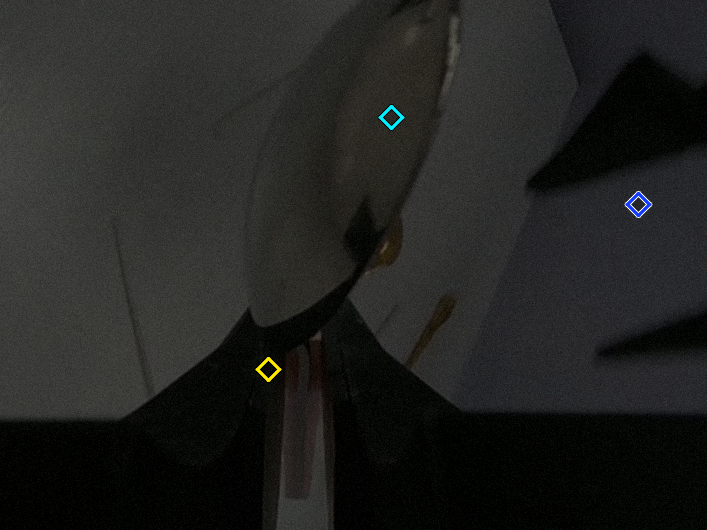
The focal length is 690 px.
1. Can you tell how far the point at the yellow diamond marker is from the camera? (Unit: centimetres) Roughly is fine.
Estimated at 11 centimeters.
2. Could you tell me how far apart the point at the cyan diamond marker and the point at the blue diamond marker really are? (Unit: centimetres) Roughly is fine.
It's about 70 centimeters.
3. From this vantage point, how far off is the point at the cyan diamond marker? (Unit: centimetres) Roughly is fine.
It's 11 centimeters away.
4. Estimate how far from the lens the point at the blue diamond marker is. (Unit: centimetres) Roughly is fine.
About 74 centimeters from the camera.
